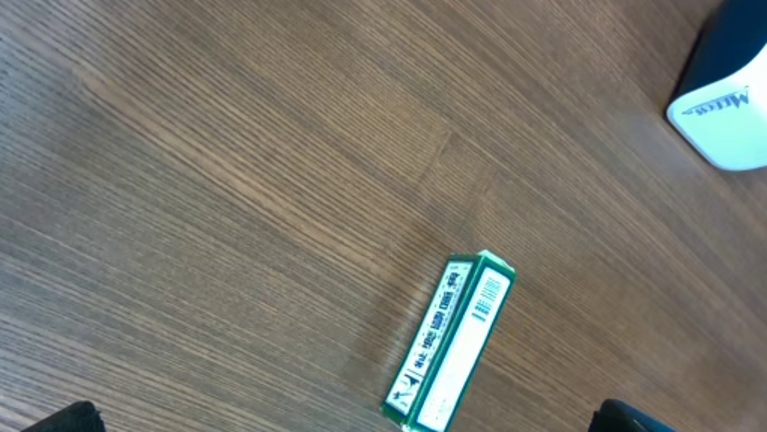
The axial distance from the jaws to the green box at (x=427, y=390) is 0.113 m.
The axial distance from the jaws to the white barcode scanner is 0.247 m.
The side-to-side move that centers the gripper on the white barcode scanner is 0.254 m right.
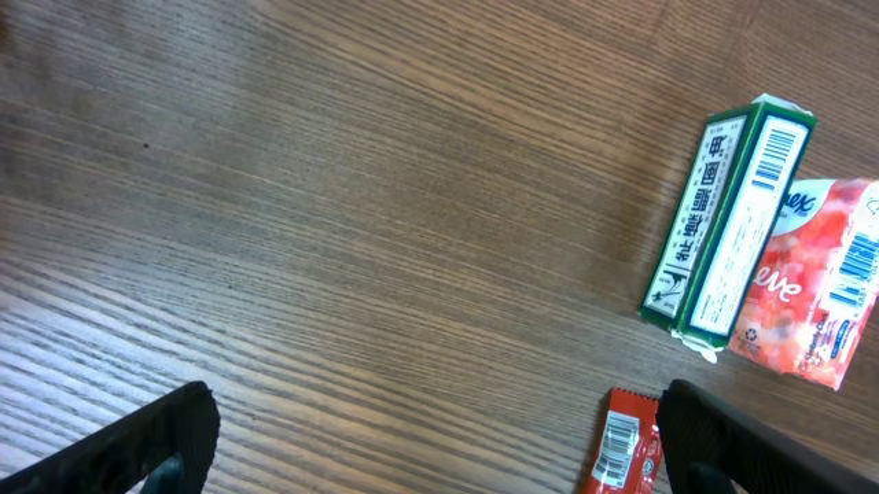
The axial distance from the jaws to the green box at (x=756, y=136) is 0.097 m.
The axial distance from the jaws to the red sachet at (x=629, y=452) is 0.071 m.
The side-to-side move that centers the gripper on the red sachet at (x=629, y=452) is 0.088 m right.
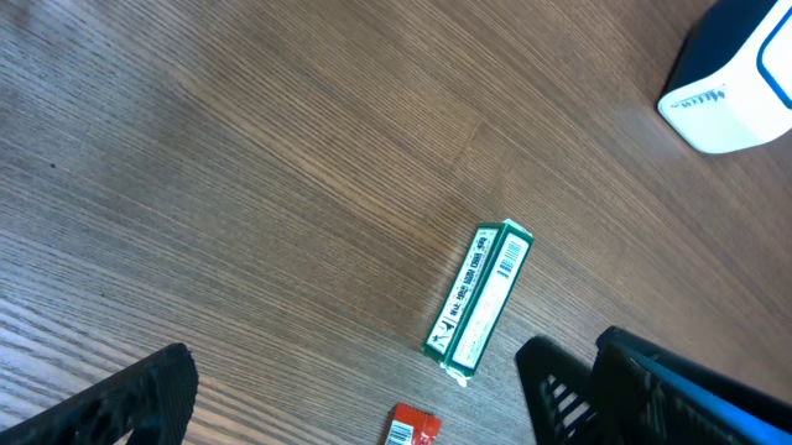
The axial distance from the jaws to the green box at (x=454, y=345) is 0.109 m.
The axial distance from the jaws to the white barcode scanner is 0.247 m.
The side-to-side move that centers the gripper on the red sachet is 0.010 m right.
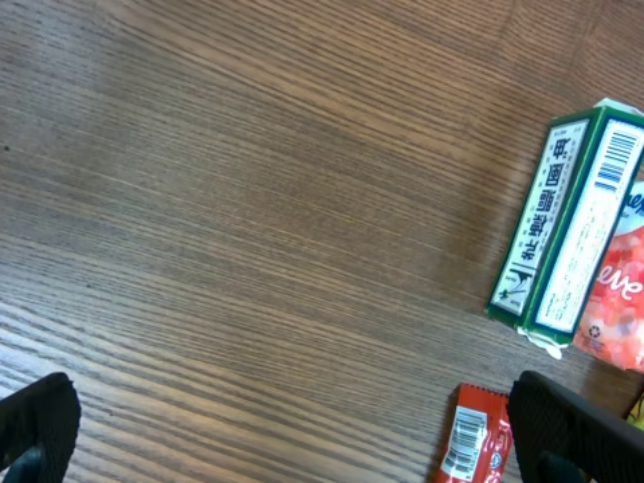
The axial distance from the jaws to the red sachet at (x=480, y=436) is 0.073 m.
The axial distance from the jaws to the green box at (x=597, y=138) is 0.097 m.
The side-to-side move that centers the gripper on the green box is 0.117 m right.
